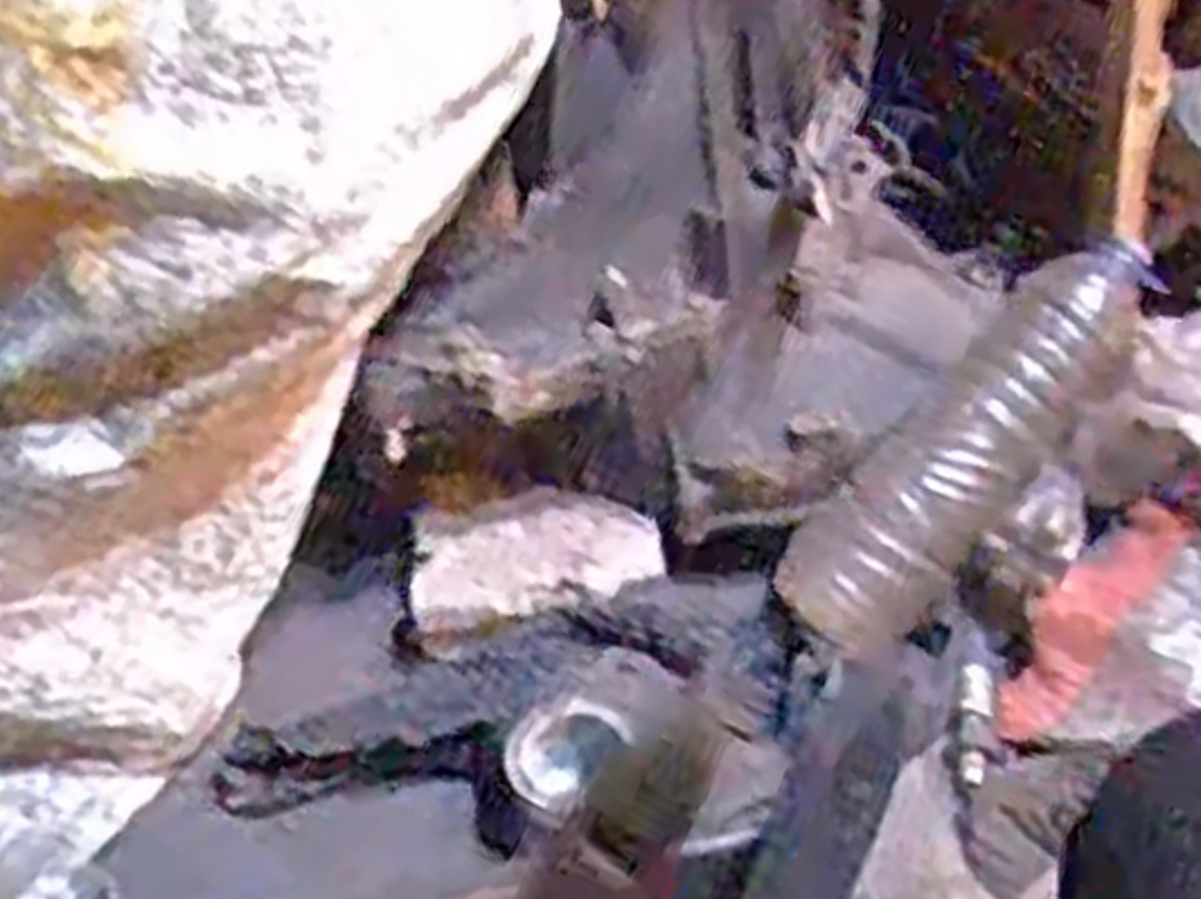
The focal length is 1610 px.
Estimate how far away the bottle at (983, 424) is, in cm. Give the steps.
Edge pixels: (1146, 258), (804, 634)
Physical size ≈ 32.2 cm
Size in pixels = √((1146 - 804)² + (634 - 258)²) = 508 px
Distance = focal length × physical size / size in pixels = 1610 × 32.2 / 508 = 102.1 cm
